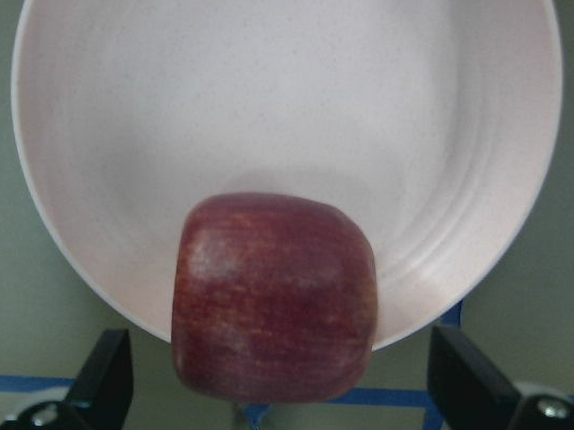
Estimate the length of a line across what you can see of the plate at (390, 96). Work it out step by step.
Real size ≈ 19.3 cm
Edges: (20, 158), (550, 158)
Size in pixels = 550 - 20 = 530 px
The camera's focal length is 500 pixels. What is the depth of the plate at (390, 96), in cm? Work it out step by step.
Distance from the camera = focal length × real size / size in pixels = 500 × 19.3 / 530 = 18.2 cm
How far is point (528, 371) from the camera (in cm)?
23.8
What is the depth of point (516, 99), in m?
0.184
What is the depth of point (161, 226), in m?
0.213
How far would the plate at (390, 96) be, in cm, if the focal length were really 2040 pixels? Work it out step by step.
Distance from the camera = focal length × real size / size in pixels = 2040 × 19.3 / 530 = 74.3 cm
